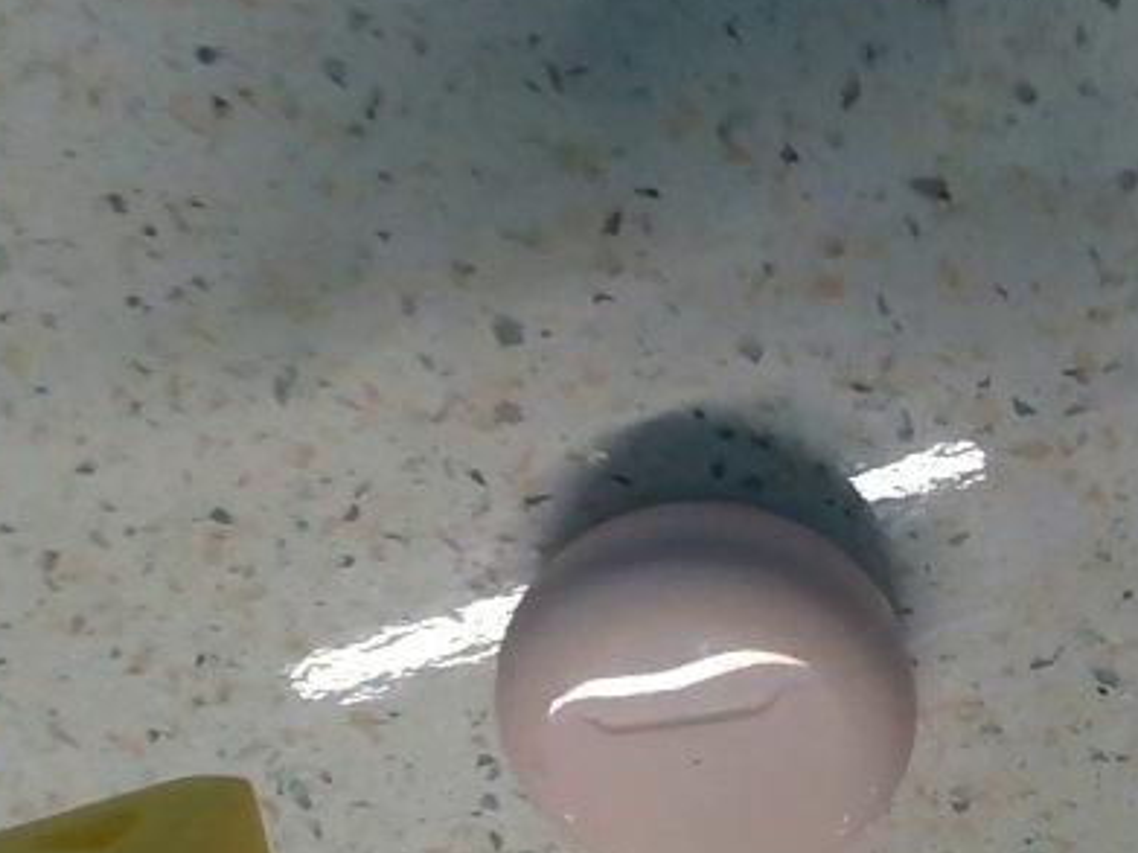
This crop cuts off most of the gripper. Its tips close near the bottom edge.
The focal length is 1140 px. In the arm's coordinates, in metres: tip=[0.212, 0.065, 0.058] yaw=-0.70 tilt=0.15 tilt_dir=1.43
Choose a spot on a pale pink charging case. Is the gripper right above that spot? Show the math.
Pale pink charging case: pixel (708, 703)
Going straight down, the gripper lands at: (746, 639)
Gap right in the image ≈ -0.004 m
Gap up in the image ≈ -0.007 m
Image right, in the arm's axes = (cos(yaw), sin(yaw)) = (cos(-0.70), sin(-0.70)) = (0.765, -0.644)
Image up, in the arm's axes = (-sin(yaw), cos(yaw)) = (0.644, 0.765)
Move = gap right · image right + gap up · image up = -0.004 · (0.765, -0.644) + (-0.007) · (0.644, 0.765) = (-0.008, -0.003) m
Goal = tip + move = (0.212, 0.065) + (-0.008, -0.003) = (0.204, 0.062) m
Distance to move = √((-0.008)² + (-0.003)²) = 0.009 m
Lined up (within 0.02 m)? 0.009 < 0.02, so yes
